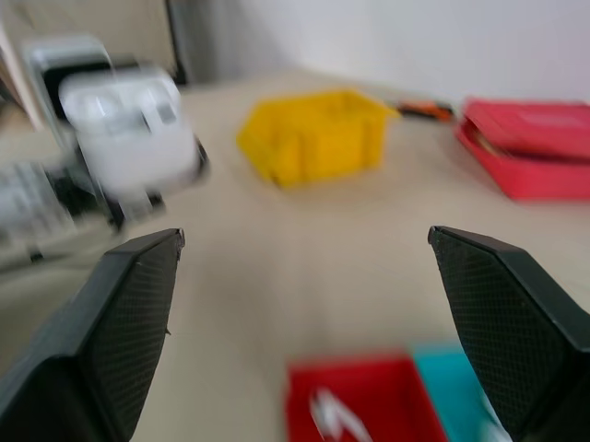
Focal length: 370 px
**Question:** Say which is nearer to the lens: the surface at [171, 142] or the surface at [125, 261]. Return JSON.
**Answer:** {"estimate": "surface at [125, 261]"}

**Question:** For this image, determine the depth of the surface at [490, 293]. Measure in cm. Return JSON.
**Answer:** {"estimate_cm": 7.3}

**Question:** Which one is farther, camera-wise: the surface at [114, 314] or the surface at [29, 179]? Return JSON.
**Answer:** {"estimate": "surface at [29, 179]"}

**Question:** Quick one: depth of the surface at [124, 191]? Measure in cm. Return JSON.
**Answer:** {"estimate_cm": 18.2}

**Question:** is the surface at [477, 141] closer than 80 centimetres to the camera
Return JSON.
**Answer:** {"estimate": true}

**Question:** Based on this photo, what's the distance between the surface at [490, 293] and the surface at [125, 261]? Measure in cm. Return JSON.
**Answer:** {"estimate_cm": 7.3}

